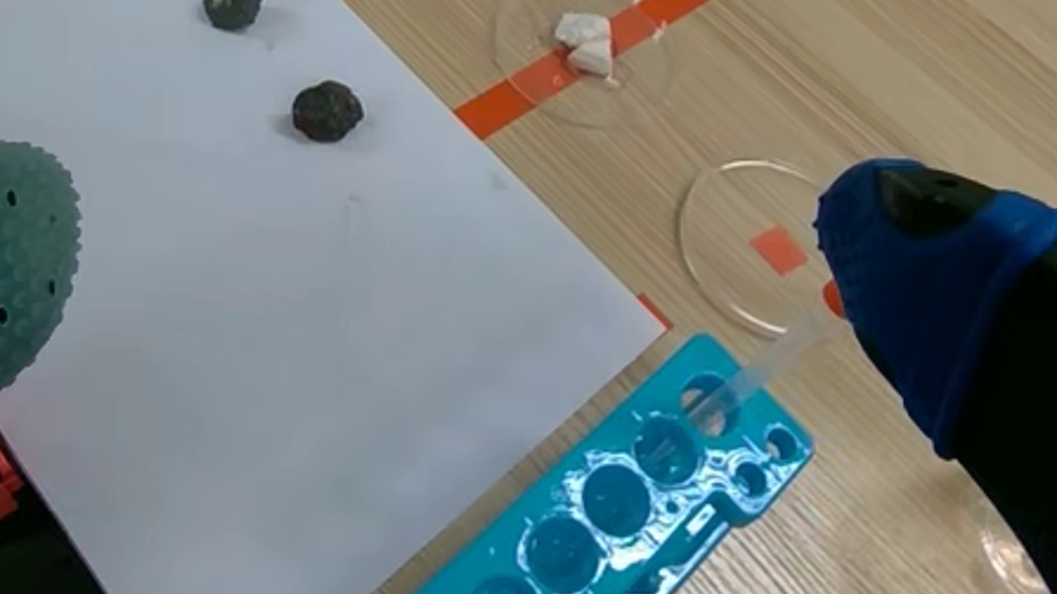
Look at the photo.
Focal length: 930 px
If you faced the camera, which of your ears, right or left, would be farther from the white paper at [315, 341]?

Left

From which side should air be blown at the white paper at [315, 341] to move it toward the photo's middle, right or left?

Left

